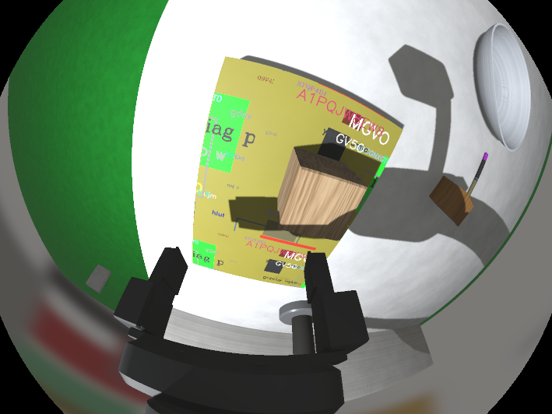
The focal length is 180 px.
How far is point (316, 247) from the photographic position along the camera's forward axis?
199 millimetres

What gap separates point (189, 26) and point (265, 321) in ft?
1.666

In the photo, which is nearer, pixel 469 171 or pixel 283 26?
pixel 283 26

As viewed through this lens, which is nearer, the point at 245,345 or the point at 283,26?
the point at 283,26

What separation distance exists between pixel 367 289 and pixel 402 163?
9.92 inches

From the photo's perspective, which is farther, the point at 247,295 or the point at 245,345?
the point at 245,345

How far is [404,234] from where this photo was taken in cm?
22.6

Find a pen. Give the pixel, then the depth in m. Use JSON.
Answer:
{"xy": [478, 173], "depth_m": 0.159}

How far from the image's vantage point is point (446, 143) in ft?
0.490

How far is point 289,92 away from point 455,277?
0.643 metres

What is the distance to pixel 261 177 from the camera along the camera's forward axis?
0.506 feet

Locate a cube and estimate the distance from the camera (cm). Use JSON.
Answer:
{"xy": [318, 195], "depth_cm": 11.0}

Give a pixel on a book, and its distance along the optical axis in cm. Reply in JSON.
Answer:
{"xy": [258, 162], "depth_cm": 14.7}

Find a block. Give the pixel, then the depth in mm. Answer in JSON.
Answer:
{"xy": [451, 200], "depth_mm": 152}

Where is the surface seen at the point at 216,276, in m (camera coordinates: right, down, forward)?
(-0.097, 0.112, 0.272)

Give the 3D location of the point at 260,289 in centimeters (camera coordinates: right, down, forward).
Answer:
(-2.6, 13.8, 28.9)

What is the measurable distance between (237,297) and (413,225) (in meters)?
0.318

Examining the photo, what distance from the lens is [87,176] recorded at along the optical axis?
34.42 inches

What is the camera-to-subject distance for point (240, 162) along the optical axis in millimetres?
147

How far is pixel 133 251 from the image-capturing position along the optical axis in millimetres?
1283

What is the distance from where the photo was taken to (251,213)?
0.572ft
